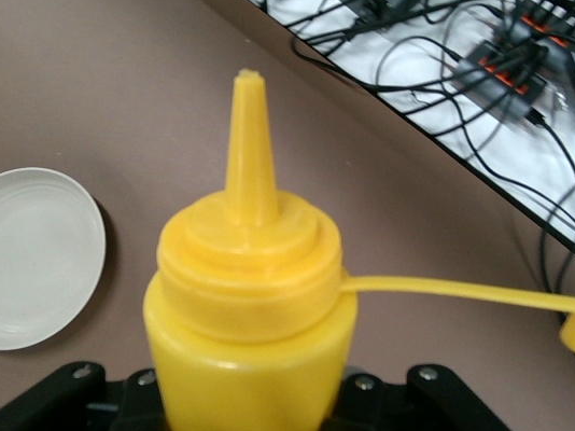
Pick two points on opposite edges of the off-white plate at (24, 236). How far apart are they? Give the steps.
Physical size ≈ 19.6 cm
Edge pixels: (23, 168), (23, 346)
Apparent size = 346 − 168 = 178 px
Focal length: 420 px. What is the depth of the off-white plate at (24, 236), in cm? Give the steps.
Depth = focal length × physical size ÷ apparent size = 420 × 19.6 ÷ 178 = 46.2 cm
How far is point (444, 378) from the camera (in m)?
0.105
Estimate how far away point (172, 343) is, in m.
0.081
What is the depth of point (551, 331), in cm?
42.2
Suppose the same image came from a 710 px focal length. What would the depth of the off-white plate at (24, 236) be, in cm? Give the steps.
Depth = focal length × physical size ÷ apparent size = 710 × 19.6 ÷ 178 = 78.2 cm
